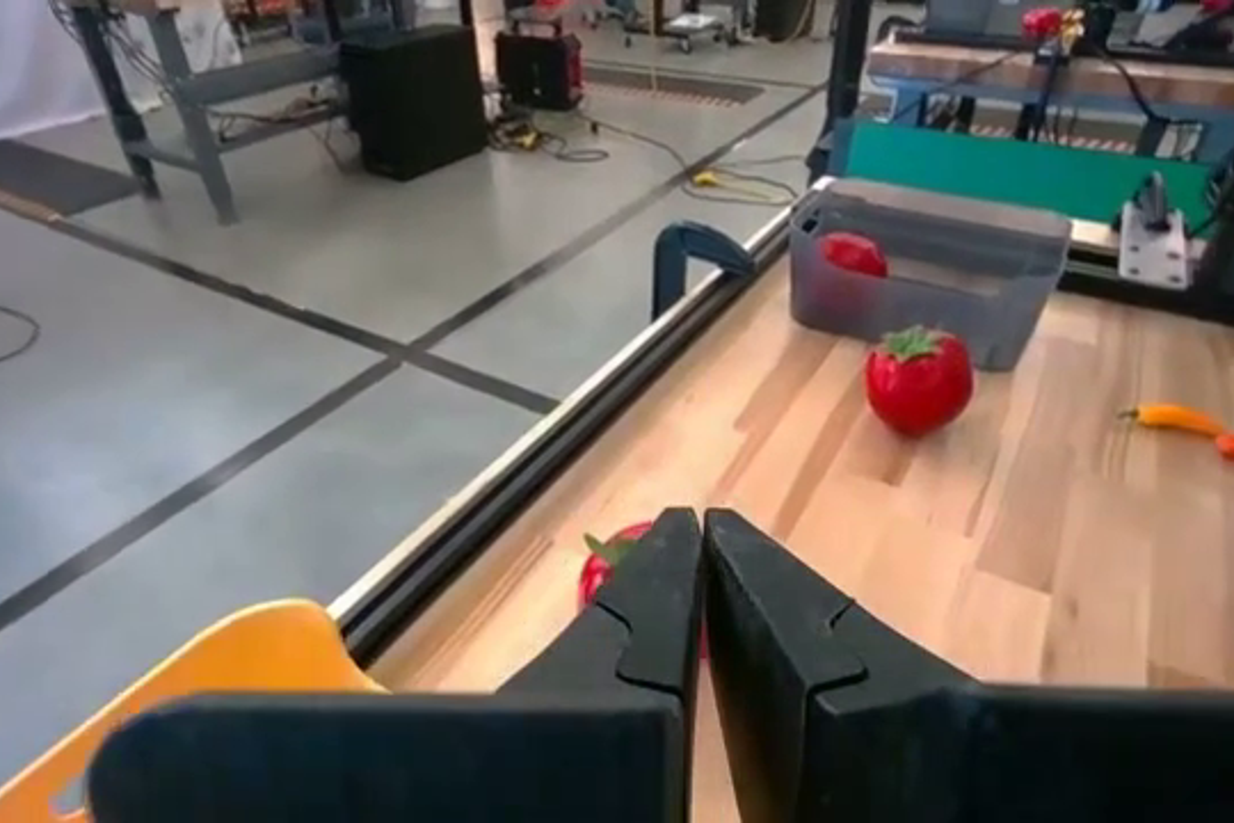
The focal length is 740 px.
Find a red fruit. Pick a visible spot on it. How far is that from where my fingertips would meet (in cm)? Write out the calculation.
Where the fingertips would meet: pixel (706, 547), depth ~ 11.0 cm
Red fruit: pixel (919, 369), depth ~ 45.8 cm
Ahead = object depth - fingertip depth = 45.8 - 11.0 = 34.8 cm
Right of the fingertips ~ 16.5 cm
Down from the fingertips ~ -4.9 cm
Distance = sqrt(ahead**2 + right**2 + down**2) = sqrt(34.8**2 + 16.5**2 + (-4.9)**2) = 38.8 cm
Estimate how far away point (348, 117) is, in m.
3.574
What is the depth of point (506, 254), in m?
2.870
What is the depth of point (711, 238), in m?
0.654
